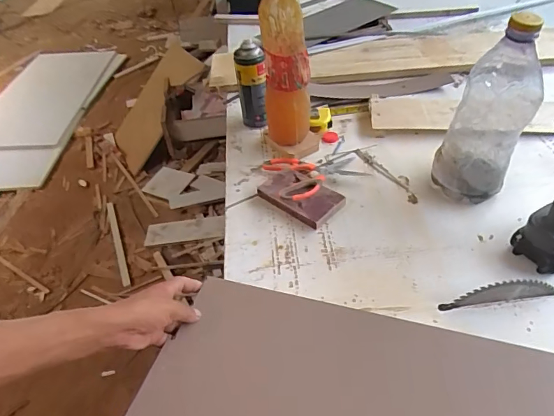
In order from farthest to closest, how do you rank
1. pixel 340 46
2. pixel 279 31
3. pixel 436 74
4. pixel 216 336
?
pixel 340 46
pixel 436 74
pixel 279 31
pixel 216 336

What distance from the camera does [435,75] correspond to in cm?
101.4

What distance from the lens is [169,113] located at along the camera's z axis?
1582 mm

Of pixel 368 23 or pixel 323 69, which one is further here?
pixel 368 23

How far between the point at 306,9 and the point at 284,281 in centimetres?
115.4

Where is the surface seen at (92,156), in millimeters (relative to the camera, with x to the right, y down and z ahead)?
(-963, -266, 2252)

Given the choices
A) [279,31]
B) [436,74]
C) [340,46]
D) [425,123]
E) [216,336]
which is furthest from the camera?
[340,46]

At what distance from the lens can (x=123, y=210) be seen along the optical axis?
6.363ft

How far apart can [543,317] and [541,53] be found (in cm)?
77.5

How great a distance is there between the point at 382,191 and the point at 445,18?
2.747ft

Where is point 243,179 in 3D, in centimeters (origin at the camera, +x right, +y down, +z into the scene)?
(-6.2, -5.4, 80.0)

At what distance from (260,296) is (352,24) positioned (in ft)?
3.087

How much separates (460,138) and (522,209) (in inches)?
6.12

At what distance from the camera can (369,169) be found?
31.34 inches

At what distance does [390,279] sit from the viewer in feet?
2.010

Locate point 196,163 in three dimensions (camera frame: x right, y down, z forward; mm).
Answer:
(-398, -222, 2131)

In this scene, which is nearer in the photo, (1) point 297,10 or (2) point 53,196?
(1) point 297,10

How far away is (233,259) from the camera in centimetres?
66.3

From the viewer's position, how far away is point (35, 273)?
1686mm

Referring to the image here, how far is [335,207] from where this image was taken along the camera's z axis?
2.341ft

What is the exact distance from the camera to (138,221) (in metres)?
1.864

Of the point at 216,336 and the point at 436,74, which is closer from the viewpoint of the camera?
the point at 216,336

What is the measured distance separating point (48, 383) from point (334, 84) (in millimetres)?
1243
